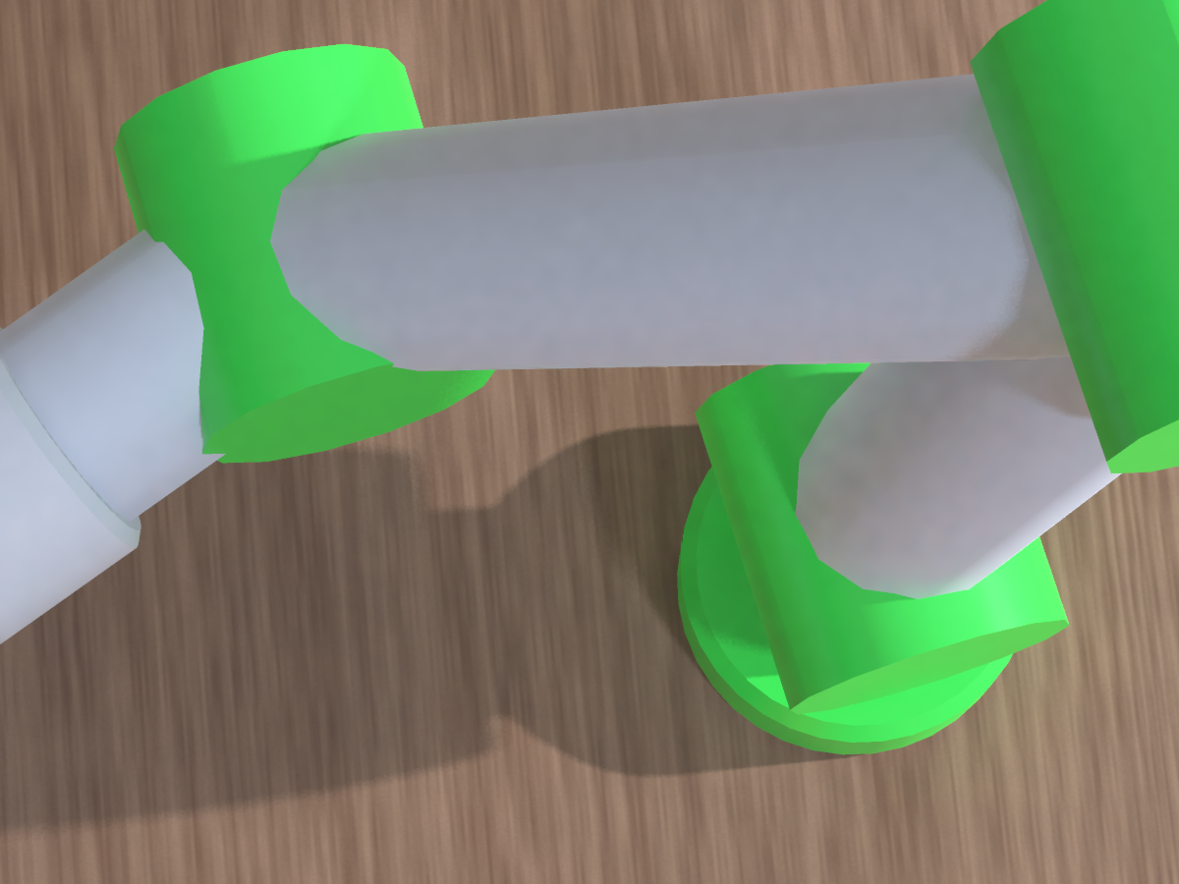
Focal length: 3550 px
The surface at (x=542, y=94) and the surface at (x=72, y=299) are 8.5 inches apart.
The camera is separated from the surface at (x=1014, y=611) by 33.3 inches.
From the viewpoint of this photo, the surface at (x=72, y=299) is 32.7 inches away.
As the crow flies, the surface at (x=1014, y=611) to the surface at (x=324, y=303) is 7.2 inches.
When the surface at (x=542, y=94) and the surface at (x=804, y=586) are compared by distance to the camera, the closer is the surface at (x=804, y=586).
